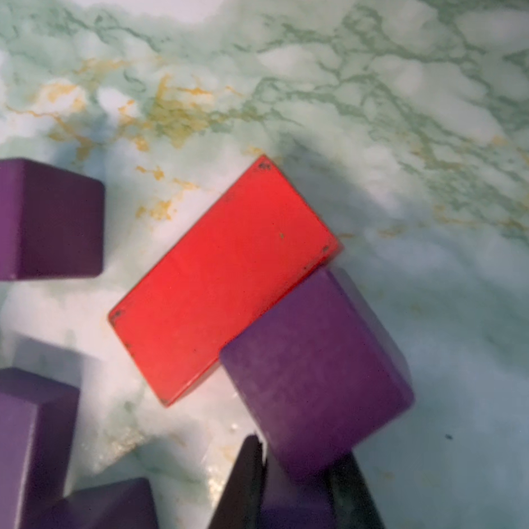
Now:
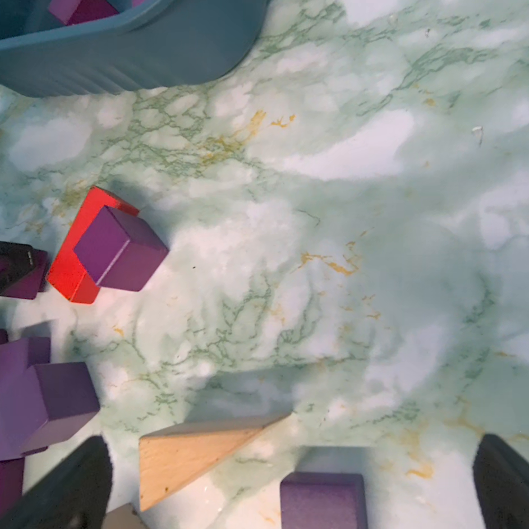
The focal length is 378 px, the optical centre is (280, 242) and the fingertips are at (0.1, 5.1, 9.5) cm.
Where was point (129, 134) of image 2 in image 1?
[345, 39]
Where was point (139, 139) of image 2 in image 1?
[368, 63]
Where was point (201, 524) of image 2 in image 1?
out of view
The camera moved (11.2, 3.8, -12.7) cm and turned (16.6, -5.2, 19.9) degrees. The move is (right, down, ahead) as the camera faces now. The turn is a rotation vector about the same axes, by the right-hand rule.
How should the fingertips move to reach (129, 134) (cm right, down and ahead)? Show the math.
Match in image 1: (345, 39)
Lens distortion: small
Without the rotation = (345, 39) rotated by (-16.6, 5.2, -19.9) degrees = (323, 147)
Parallax in x = 323 − 129 = 194 px
Pixels from centre = 323 − 280 = 43 px
Depth = (focal length × move right − pixels from centre × move ahead) / parallax = (378 × 11.2 − 43 × (-12.7)) / 194 = (4233.6 − (-546.1)) / 194 = 4779.7 / 194 = 24.6 cm
Right of the camera ≈ -9.9 cm
Down from the camera ≈ -6.6 cm
Offset = (right, down, depth) − fingertips = (-9.9, -6.6, 24.6) − (0.1, 5.1, 9.5) = (-10.0, -11.7, 15.1) cm
Between the fingers? no
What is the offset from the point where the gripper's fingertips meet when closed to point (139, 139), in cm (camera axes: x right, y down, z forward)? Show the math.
Match in image 1: (368, 63)
Lens distortion: small
Without the rotation = (368, 63) rotated by (-16.6, 5.2, -19.9) degrees = (351, 157)
Parallax in x = 351 − 139 = 212 px
Pixels from centre = 351 − 280 = 71 px
Depth = (focal length × move right − pixels from centre × move ahead) / parallax = (378 × 11.2 − 71 × (-12.7)) / 212 = (4233.6 − (-901.7)) / 212 = 5135.3 / 212 = 24.2 cm
Right of the camera ≈ -9.1 cm
Down from the camera ≈ -6.2 cm
Offset = (right, down, depth) − fingertips = (-9.1, -6.2, 24.2) − (0.1, 5.1, 9.5) = (-9.2, -11.3, 14.7) cm
Between the fingers? no
